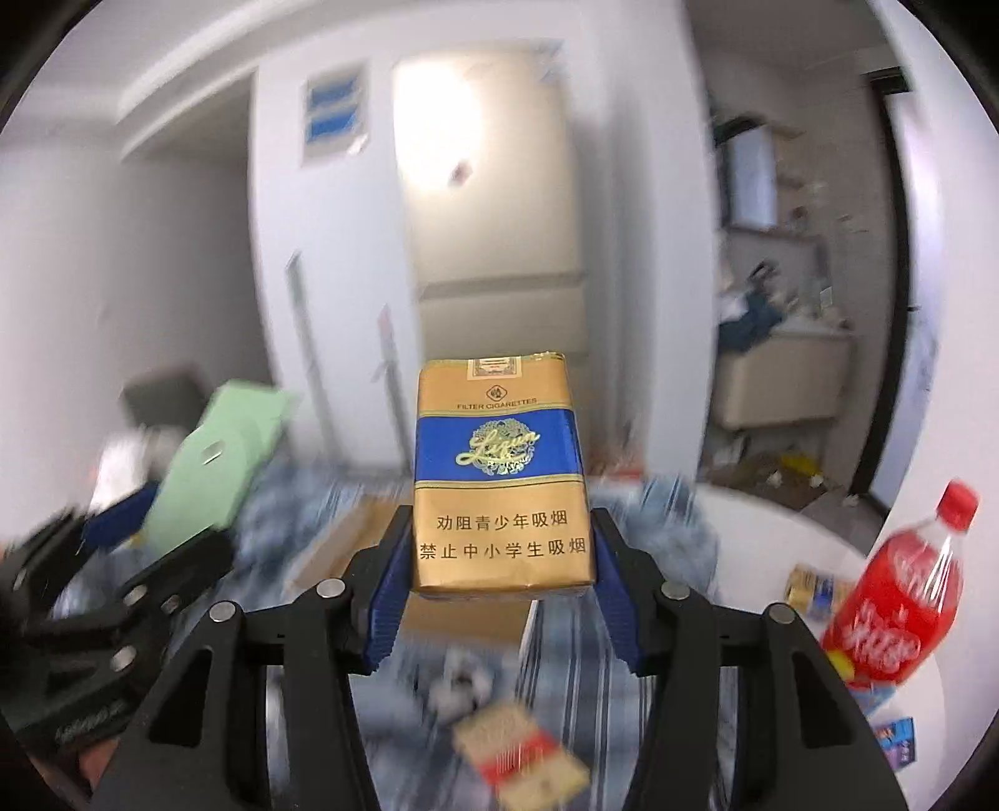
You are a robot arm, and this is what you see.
How wide is the gold-and-blue cigarette pack, so I know how far to open the claw?
50 millimetres
If I'm looking through this camera, how far away is the gold-and-blue cigarette pack?
111 millimetres
